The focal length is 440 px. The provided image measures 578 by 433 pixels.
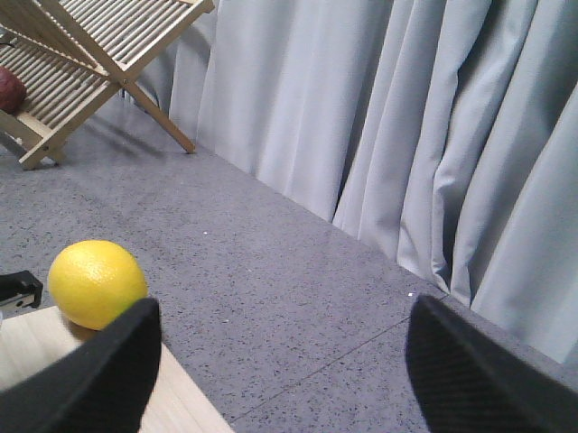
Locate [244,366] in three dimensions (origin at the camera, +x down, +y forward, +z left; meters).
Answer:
(0.136, 0.378, 0.041)

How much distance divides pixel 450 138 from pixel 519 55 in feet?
0.344

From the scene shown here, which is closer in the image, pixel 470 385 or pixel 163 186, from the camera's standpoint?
pixel 470 385

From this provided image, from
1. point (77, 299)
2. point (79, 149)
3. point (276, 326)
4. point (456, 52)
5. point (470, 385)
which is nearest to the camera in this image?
point (470, 385)

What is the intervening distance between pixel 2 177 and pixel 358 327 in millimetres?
513

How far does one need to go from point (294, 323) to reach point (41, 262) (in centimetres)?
26.5

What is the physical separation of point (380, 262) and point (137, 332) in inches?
20.59

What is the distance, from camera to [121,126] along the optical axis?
90.5 centimetres

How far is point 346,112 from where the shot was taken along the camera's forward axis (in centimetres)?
63.4

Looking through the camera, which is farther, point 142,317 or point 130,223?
point 130,223

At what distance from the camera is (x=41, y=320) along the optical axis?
0.354 m

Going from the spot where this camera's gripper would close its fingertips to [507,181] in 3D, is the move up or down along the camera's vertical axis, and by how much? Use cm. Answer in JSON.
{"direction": "up", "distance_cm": 5.9}

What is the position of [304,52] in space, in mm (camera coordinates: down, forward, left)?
(-243, 698, -20)

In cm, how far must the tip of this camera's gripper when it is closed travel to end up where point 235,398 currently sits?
26.1

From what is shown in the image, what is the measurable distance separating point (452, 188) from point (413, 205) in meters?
0.069

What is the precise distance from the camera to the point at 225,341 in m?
0.401

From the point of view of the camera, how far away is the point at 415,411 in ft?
1.217

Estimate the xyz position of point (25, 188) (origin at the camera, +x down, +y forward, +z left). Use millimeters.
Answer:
(-25, 592, 354)

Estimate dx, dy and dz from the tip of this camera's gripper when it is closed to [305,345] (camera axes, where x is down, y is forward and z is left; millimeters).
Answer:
(98, 301, -12)

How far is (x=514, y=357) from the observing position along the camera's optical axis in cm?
8.3

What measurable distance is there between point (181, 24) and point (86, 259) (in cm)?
51.2

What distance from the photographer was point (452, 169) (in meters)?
0.500

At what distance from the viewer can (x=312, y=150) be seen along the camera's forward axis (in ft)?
2.233

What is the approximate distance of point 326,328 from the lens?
0.446 m

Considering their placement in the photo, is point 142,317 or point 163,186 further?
point 163,186

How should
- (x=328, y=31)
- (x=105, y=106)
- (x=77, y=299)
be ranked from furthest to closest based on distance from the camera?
(x=105, y=106), (x=328, y=31), (x=77, y=299)

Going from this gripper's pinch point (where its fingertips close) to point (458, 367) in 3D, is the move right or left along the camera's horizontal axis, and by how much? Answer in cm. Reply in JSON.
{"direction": "right", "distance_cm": 3.2}
